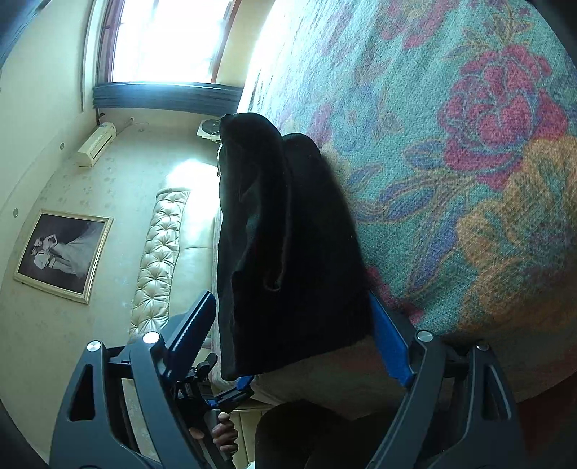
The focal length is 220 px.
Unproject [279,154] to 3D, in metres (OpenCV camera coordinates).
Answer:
(-0.006, -0.055, 0.147)

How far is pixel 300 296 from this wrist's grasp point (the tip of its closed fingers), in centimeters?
1.1

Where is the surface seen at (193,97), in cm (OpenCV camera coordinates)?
(-135.7, -194.1, 251.7)

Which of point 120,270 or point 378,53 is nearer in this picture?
point 378,53

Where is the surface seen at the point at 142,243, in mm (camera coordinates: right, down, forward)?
(-1342, 85, 1714)

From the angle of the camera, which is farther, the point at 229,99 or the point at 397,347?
the point at 229,99

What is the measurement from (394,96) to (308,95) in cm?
15.0

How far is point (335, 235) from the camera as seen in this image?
0.139 metres

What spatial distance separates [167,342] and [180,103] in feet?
11.442

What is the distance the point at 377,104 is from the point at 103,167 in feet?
10.443

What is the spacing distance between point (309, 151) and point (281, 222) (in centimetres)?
7.8

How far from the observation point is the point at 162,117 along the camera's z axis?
8.792 feet

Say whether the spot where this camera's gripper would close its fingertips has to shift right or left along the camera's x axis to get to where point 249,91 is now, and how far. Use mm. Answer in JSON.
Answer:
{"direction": "left", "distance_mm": 182}

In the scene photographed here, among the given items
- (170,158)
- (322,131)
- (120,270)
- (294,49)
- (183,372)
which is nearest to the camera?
(183,372)

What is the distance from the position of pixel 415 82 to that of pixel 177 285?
1592mm

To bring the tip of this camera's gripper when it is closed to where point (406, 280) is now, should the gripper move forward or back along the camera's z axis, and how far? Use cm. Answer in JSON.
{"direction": "back", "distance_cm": 3.1}

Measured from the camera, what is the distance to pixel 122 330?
125.5 centimetres

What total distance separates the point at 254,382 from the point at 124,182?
2.648 m

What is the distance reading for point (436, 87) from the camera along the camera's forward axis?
78 millimetres

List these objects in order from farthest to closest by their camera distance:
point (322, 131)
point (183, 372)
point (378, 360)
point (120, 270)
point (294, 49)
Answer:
point (120, 270) > point (294, 49) > point (322, 131) > point (378, 360) > point (183, 372)

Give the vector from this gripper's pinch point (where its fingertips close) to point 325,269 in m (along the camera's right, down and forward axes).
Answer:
(0.021, -0.015, 0.004)

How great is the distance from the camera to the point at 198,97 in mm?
2539

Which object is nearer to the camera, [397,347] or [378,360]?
[397,347]

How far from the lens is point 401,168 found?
0.108 meters

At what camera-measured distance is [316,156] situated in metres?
0.177

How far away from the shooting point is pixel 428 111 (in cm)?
8.6

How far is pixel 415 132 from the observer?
0.096 m
